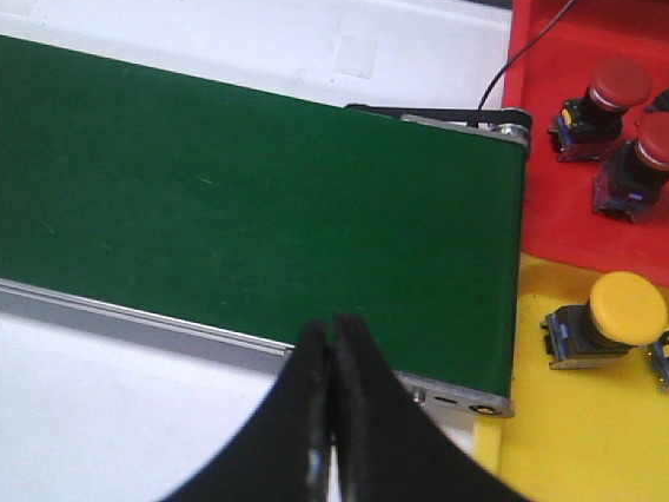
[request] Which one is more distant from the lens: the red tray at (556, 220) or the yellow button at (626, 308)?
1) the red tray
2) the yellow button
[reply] 1)
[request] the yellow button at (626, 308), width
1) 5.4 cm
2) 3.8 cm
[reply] 2)
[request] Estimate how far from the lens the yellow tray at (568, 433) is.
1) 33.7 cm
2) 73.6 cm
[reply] 1)
